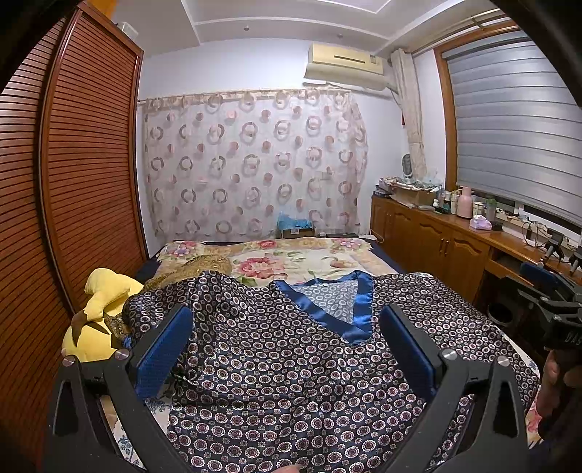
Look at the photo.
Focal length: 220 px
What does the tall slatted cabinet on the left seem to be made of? It seems to be made of reddish-brown wood.
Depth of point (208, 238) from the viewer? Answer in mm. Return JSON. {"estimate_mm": 2183}
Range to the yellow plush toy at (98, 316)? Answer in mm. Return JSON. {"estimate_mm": 416}
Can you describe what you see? I see a bedroom with a bed covered in patterned fabrics, a tall slatted cabinet and a yellow plush toy on the left, a curtain and an air conditioner on the far wall, and a wooden counter under a window on the right, with black gripper parts in the foreground.
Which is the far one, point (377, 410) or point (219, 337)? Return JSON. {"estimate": "point (219, 337)"}
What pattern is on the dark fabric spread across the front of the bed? Rows of small, round, flower-like medallions
